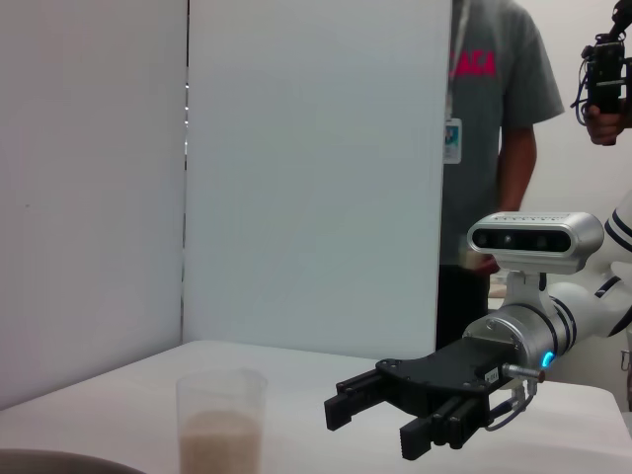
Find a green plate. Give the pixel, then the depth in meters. I can't see the green plate here.
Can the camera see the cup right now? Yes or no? yes
